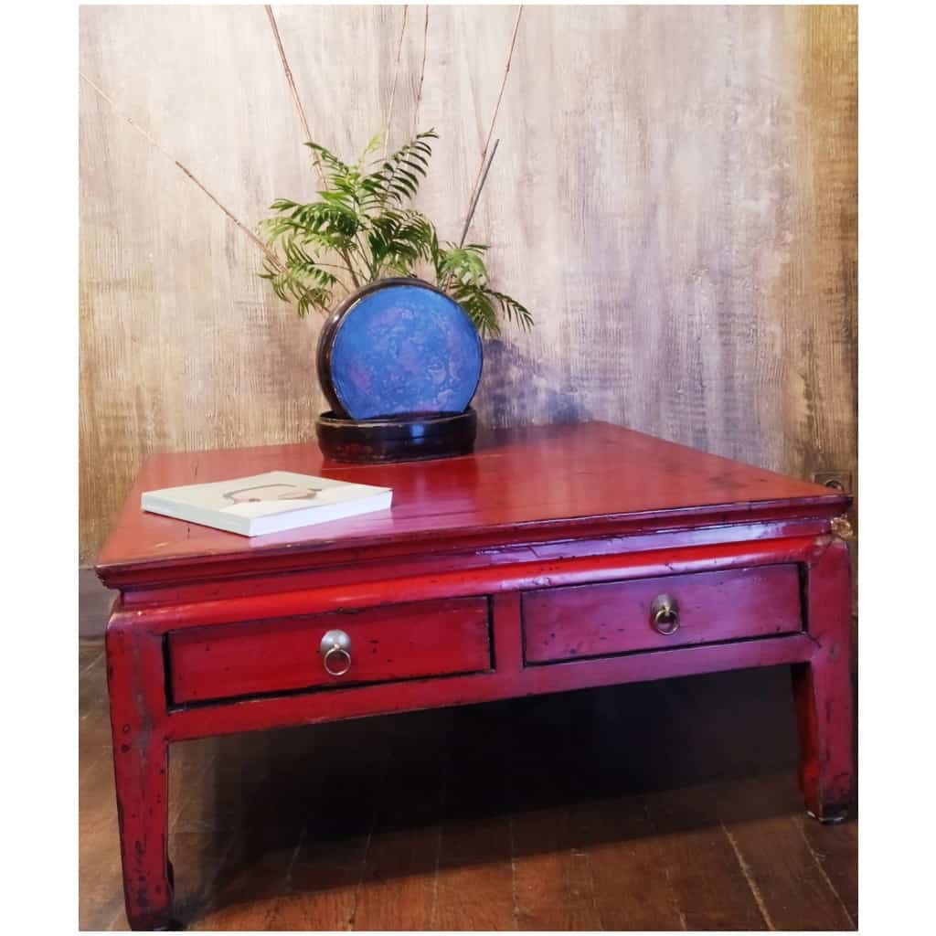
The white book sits 1.82 m from the camera.
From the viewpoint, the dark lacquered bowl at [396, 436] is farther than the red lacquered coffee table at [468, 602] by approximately 0.36 m.
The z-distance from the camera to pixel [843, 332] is 2.54 m.
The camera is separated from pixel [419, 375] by 2.19 m.
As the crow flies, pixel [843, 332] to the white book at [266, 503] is 1.13 m.
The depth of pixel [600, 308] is 2.51 m.
